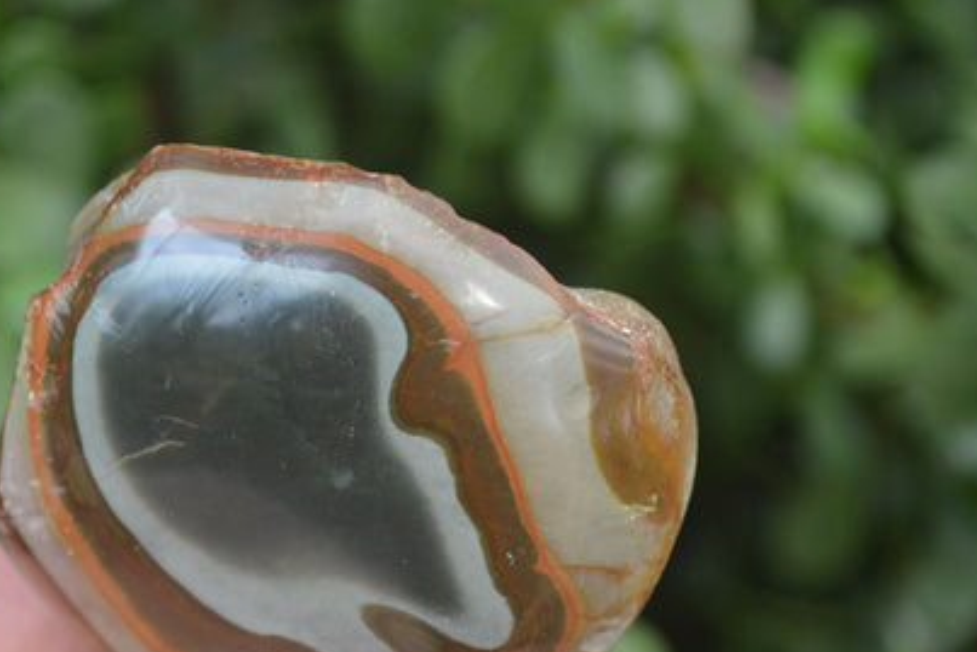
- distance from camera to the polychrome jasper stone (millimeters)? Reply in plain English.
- It's roughly 238 mm from the lens.
